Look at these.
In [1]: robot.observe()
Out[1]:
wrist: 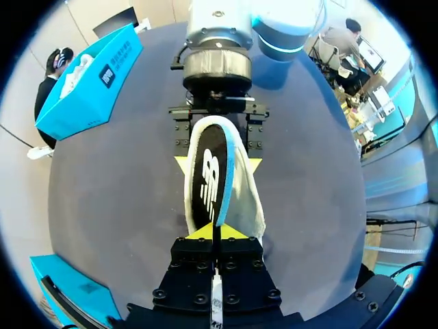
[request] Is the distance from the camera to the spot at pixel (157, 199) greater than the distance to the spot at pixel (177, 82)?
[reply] No
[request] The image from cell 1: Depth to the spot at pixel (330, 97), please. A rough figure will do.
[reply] Roughly 29 centimeters.
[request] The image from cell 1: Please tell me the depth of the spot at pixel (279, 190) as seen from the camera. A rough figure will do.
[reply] About 23 centimeters from the camera.
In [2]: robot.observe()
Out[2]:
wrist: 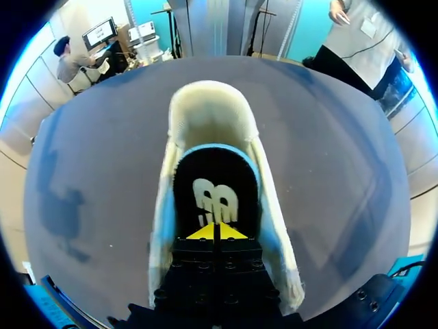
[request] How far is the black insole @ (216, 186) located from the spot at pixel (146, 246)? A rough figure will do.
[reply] Approximately 13 centimeters.
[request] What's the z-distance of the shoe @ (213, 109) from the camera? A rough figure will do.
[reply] I'd estimate 7 centimeters.
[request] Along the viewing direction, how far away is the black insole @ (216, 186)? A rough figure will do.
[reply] I'd say 9 centimeters.
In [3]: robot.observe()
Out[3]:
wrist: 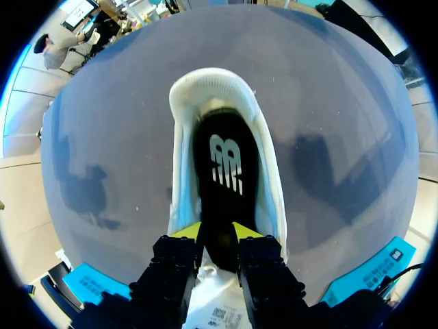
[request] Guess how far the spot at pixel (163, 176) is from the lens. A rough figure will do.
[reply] It's roughly 19 centimeters from the lens.
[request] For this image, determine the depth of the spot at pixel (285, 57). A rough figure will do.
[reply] I'd estimate 16 centimeters.
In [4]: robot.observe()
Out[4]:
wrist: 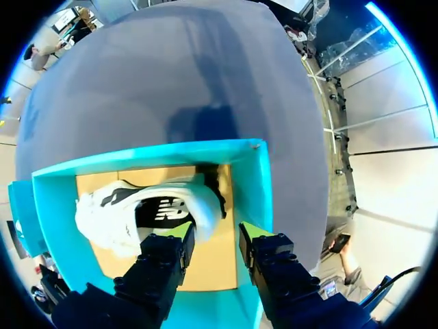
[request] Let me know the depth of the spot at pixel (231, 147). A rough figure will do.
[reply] Approximately 11 centimeters.
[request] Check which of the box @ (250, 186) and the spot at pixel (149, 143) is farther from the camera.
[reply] The farther one is the spot at pixel (149, 143).
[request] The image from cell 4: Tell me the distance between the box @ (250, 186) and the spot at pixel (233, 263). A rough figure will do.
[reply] 21 centimeters or so.
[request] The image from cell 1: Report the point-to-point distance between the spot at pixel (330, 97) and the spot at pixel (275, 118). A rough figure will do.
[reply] Approximately 24 centimeters.
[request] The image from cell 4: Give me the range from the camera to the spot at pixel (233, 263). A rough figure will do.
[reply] I'd say 25 centimeters.
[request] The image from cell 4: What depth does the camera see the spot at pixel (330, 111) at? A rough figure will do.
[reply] Depth: 114 centimeters.
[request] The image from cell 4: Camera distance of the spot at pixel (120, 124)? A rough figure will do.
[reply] Looks like 23 centimeters.
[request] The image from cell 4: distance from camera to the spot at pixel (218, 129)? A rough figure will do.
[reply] Depth: 25 centimeters.
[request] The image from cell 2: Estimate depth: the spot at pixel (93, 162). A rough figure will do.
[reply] 18 centimeters, roughly.
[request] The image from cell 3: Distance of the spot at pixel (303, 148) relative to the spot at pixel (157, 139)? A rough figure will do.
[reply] Straight line: 20 centimeters.
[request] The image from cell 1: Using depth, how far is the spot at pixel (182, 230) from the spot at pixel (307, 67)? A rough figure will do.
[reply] 57 centimeters or so.
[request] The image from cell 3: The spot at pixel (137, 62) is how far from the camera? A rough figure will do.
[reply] About 18 centimeters from the camera.
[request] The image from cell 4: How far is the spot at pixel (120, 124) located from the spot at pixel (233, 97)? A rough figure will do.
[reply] It comes to 23 centimeters.
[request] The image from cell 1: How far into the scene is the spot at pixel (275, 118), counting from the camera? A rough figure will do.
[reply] Its depth is about 27 centimeters.
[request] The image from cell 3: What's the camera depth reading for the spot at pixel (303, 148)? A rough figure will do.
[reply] It's roughly 17 centimeters from the lens.
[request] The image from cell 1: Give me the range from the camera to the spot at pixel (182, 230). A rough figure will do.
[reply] 21 centimeters from the camera.
